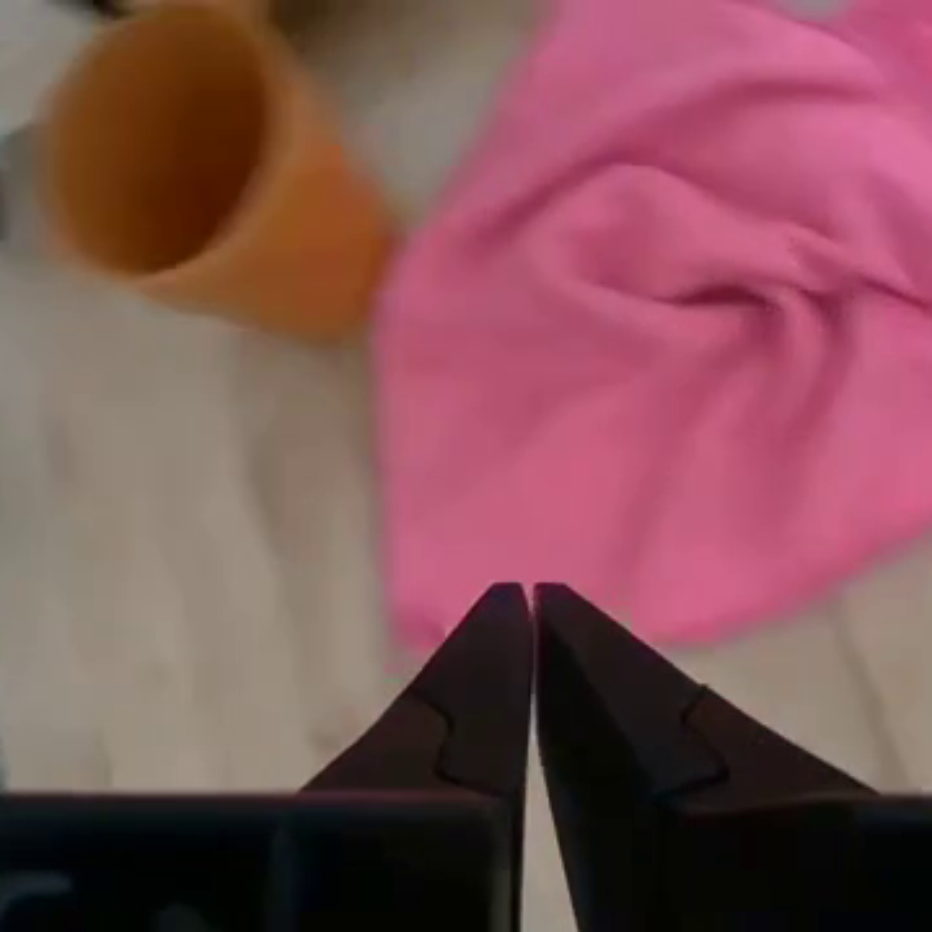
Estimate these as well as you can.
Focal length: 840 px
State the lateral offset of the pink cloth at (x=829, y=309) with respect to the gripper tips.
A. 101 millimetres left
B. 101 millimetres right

B

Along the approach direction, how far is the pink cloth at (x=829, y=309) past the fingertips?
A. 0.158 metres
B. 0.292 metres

A

